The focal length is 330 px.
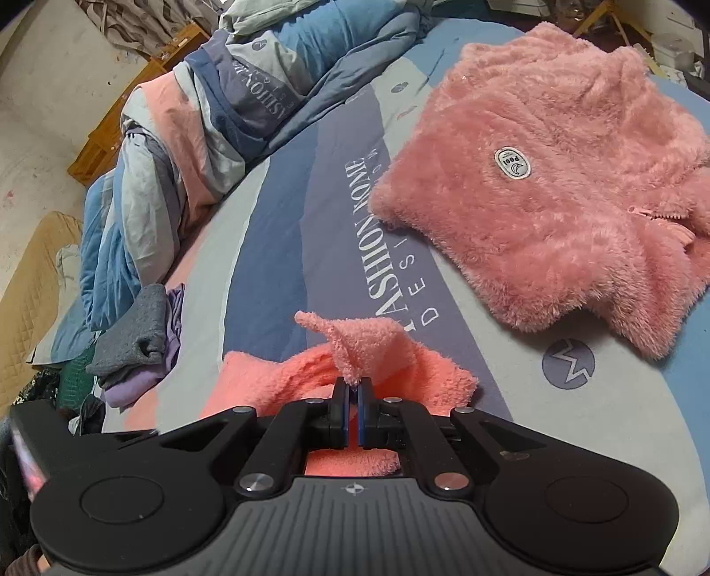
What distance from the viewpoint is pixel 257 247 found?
1.628ft

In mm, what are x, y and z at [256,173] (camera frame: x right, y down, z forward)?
(-233, -313, 700)

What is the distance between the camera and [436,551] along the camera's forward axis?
1.53 inches

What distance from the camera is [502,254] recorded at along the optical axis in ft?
0.681

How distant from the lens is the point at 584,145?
220 millimetres

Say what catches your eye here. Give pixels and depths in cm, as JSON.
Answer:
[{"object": "rumpled duvet", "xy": [213, 115], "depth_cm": 60.4}, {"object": "bed sheet", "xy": [275, 248], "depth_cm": 46.3}, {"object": "pink fluffy jacket", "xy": [555, 177], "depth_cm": 21.4}]

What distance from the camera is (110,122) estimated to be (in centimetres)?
157.1

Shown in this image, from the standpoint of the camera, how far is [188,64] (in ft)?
1.970

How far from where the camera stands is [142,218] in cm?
59.3

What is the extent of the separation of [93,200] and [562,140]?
1.038 metres

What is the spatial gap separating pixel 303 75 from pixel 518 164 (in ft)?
2.074

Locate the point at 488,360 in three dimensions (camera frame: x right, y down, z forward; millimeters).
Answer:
(96, 38, 227)

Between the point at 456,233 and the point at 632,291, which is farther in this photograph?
the point at 456,233

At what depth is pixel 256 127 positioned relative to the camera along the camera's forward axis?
658mm

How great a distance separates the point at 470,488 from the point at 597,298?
0.548ft

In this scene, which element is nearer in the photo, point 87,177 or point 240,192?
point 240,192

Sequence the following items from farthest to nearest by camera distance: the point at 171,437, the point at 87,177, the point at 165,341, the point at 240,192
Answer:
the point at 87,177
the point at 240,192
the point at 165,341
the point at 171,437

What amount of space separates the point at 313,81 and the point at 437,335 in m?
0.701
